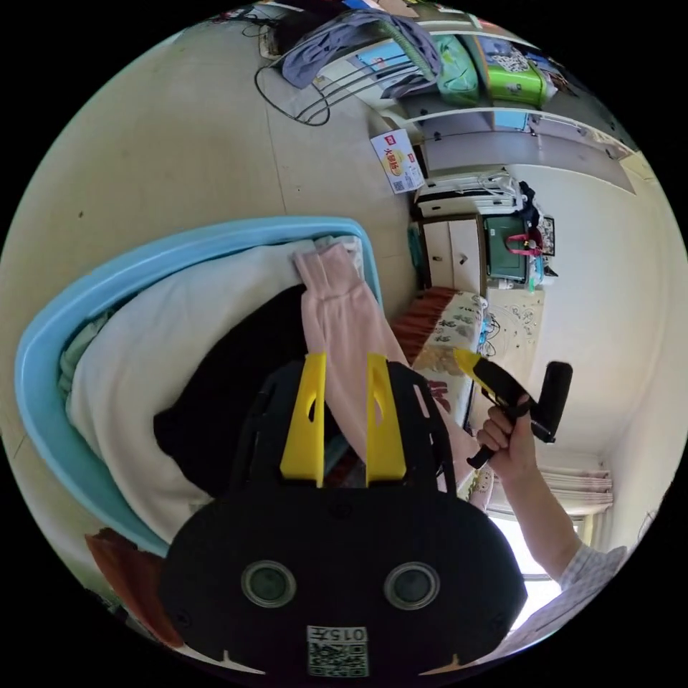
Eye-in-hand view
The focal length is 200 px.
estimated 3D distance, the spot at [381, 496] to the spot at [447, 356]: 37.5 centimeters.
the spot at [300, 434] depth (from camera): 7.3 centimeters.
the spot at [266, 456] z-depth: 6.4 centimeters.
camera depth of the spot at [381, 496]: 4.9 centimeters.
the spot at [297, 457] z-depth: 6.6 centimeters.
